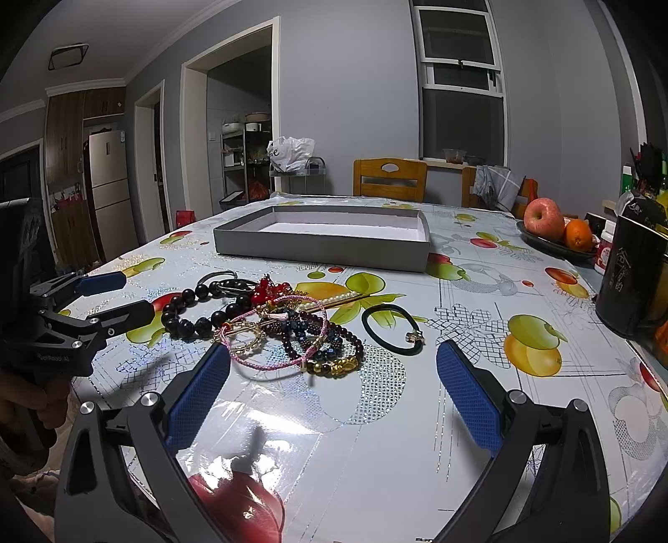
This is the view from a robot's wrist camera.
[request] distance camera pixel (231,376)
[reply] about 5.8 in
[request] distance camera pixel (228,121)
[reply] about 91.4 in
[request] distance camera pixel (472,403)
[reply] about 2.8 in
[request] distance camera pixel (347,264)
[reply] about 12.1 in
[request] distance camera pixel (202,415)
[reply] about 3.0 in
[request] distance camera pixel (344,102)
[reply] about 51.6 in
